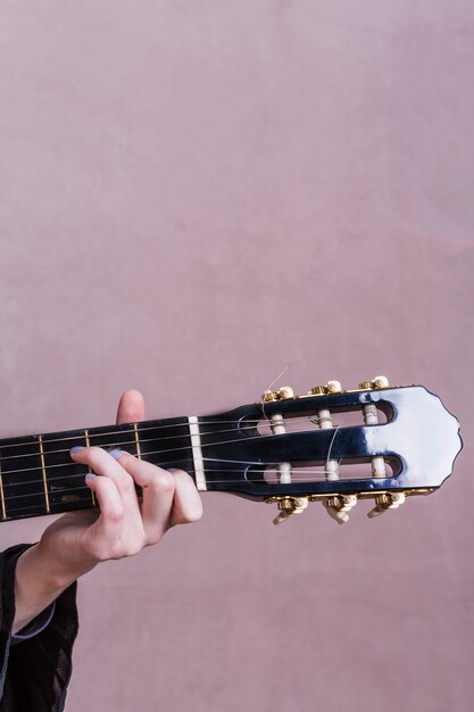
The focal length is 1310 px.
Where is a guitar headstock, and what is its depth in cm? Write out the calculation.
Position in the image: (333, 447)
Edge pixels: (206, 456), (460, 440)
Size in the image = √((460 - 206)² + (456 - 440)²) = 255 px
Actual size ≈ 17.5 cm
Distance = focal length · actual size / size in the image = 1310 · 17.5 / 255 = 89.9 cm
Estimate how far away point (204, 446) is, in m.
0.923
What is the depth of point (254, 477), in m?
0.916
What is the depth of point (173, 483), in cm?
90.0
